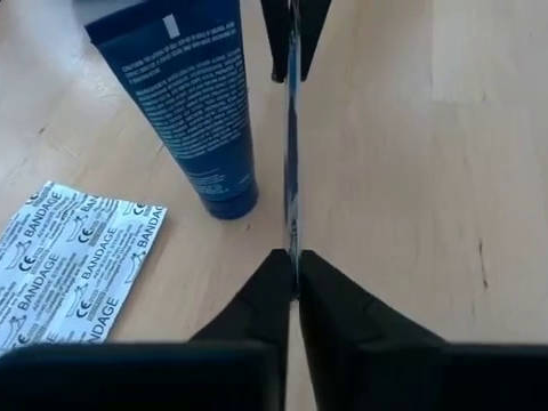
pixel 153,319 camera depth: 158 mm
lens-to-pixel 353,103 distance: 215 mm
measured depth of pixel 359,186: 184 mm
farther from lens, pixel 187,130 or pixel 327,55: pixel 327,55
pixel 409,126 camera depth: 201 mm
